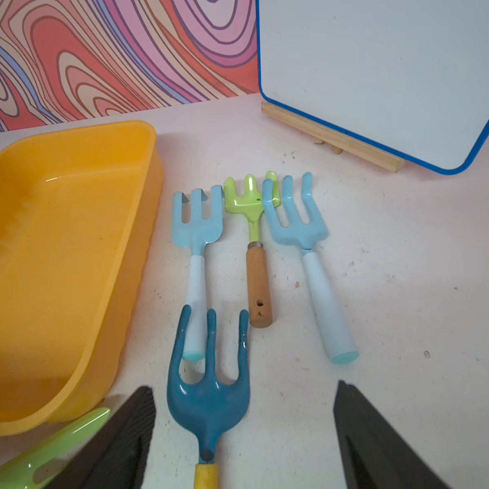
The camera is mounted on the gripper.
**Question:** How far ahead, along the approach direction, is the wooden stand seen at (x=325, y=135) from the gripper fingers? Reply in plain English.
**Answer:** 32 cm forward.

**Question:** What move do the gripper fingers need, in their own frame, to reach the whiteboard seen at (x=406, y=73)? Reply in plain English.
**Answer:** It's 15 cm right, 11 cm up and 25 cm forward.

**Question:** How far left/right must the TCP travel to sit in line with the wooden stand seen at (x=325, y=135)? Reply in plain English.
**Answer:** It comes to 10 cm right.

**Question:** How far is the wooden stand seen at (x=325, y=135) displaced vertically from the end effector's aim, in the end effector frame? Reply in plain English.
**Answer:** Jog 5 cm up.

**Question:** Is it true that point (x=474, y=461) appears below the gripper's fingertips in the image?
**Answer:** Yes.

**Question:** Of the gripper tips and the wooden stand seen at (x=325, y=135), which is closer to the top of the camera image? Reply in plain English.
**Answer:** The wooden stand seen at (x=325, y=135) is closer to the top edge than the gripper tips.

